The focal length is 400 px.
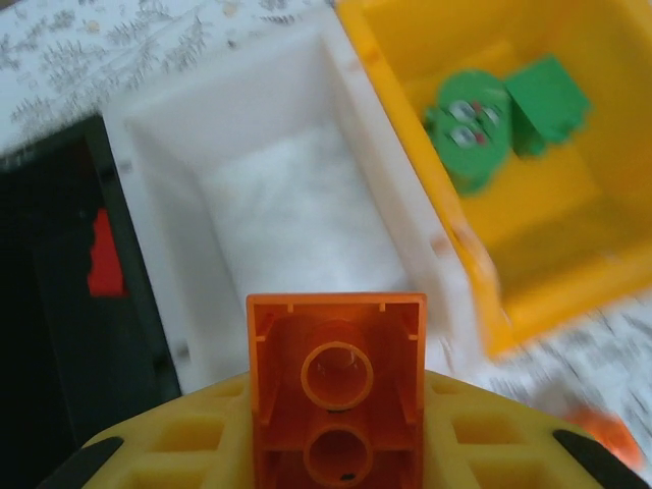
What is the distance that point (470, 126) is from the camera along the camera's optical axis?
0.684ft

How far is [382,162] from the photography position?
0.550ft

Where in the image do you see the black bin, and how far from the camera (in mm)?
(60, 337), 245 mm

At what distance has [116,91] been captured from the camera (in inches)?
11.15

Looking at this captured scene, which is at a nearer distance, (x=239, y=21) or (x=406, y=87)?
(x=406, y=87)

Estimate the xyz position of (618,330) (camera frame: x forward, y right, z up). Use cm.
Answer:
(21.2, 15.6, -4.6)

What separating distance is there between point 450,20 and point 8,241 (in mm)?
288

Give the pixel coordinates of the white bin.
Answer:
[382,193]

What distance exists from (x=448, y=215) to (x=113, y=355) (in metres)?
0.212

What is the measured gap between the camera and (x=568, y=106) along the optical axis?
204mm

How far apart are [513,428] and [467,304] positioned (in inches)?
3.86

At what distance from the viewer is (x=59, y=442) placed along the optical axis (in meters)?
0.222

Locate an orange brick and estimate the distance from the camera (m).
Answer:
(336,391), 0.075 m

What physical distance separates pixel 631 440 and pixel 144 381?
0.828 feet

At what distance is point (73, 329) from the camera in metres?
0.246

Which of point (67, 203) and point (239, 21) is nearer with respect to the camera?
point (67, 203)

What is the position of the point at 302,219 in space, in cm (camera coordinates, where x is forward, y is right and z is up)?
(24.4, -1.7, 1.6)

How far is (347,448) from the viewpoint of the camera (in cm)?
7.6

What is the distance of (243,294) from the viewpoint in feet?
0.781

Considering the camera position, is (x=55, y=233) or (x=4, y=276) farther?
(x=55, y=233)
